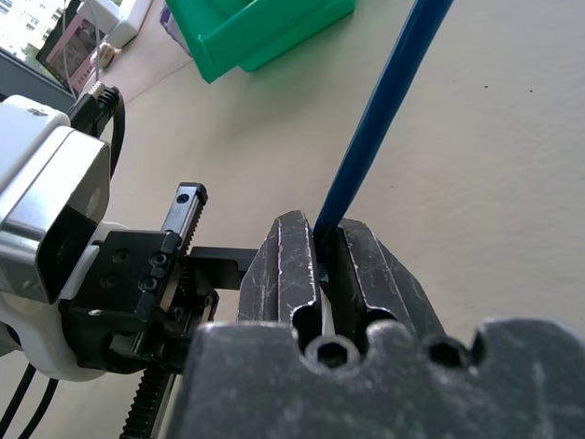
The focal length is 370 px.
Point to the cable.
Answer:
(379, 116)

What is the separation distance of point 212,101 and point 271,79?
73 millimetres

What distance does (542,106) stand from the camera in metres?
0.141

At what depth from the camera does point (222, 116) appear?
30.4 cm

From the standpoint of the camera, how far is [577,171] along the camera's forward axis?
0.410 feet

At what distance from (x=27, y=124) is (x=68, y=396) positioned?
0.215m

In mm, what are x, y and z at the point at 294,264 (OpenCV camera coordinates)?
(0, 9, 74)

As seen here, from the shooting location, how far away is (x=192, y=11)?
0.261 m

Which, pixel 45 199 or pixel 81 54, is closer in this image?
pixel 45 199

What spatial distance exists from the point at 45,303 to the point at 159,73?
0.406m

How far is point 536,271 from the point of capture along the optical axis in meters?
0.121

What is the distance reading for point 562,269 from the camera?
0.383 feet

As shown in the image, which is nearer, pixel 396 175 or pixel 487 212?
pixel 487 212

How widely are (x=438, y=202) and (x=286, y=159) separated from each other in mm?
103

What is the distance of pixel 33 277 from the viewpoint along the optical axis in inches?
3.79

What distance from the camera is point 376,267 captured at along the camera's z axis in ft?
0.248

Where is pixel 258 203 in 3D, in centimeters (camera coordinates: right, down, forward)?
(-2.1, -1.0, 22.8)

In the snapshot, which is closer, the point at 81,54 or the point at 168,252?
the point at 168,252
